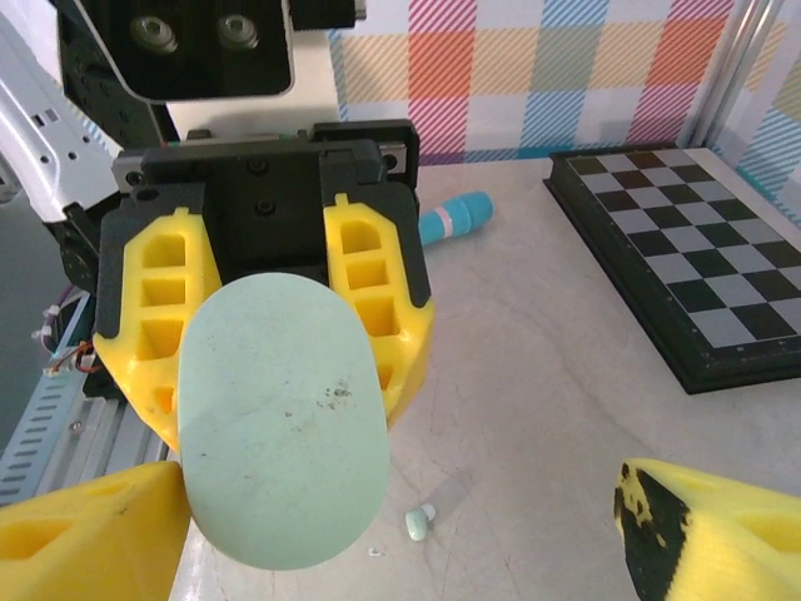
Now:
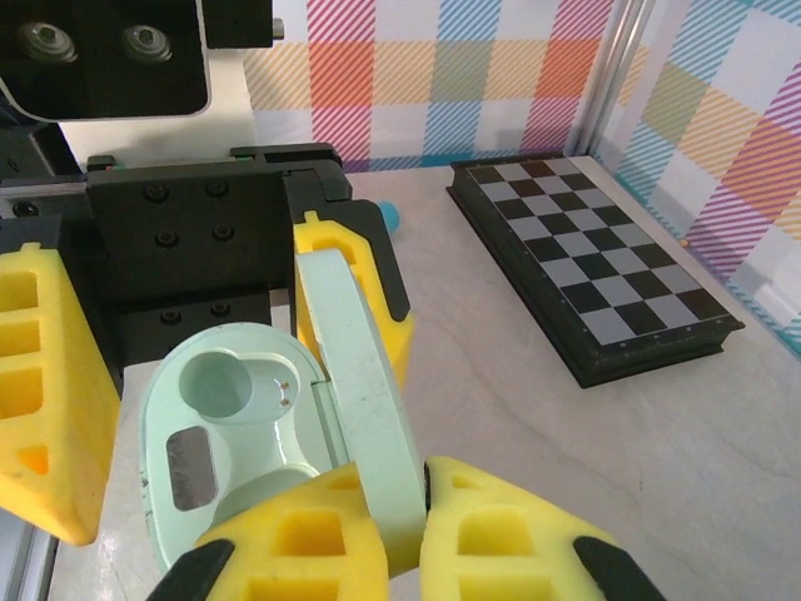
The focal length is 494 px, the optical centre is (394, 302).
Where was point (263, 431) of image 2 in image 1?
moved
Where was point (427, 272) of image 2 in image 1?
[519, 264]
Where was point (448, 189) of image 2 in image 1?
[545, 181]
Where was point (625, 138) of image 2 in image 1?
[751, 127]
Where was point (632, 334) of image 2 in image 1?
[752, 339]
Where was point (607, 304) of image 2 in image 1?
[722, 305]
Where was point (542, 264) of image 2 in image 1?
[647, 259]
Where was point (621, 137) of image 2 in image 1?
[746, 126]
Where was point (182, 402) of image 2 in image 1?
moved
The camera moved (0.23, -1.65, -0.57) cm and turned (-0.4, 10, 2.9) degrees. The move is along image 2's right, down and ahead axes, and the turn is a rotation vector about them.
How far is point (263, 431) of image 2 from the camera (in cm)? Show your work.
Match in image 1: it moved, so can't triangulate
Depth ~ 10.3 cm
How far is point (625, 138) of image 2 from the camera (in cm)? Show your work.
Match in image 1: (751, 127)
Lens distortion: small
With the camera's turn undone = (751, 127) rotated by (0.4, -10, -2.9) degrees = (626, 126)
Parallax in y = 126 - 138 = -12 px
Pixels from centre = 126 - 302 = -176 px
Depth = (focal length * move down - pixels from centre * move ahead) / parallax = (494 * (-1.65) - (-176) * (-0.57)) / (-12) = (-815.1 - 100.32) / (-12) = -915.42 / (-12) = 76.3 cm
